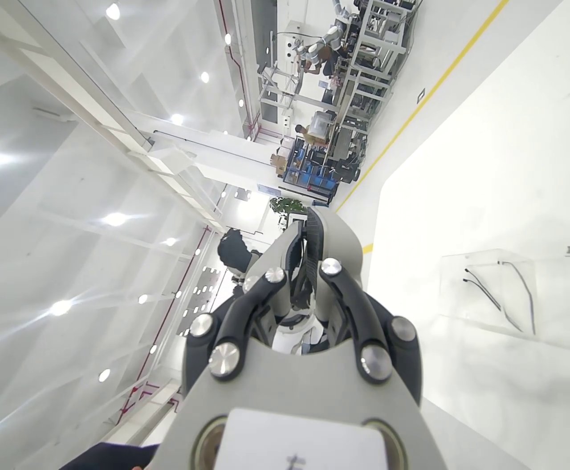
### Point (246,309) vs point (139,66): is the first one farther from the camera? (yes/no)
No

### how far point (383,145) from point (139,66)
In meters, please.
5.08m

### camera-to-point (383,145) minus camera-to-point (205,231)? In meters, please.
-4.79m

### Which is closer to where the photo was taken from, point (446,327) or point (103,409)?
Point (446,327)

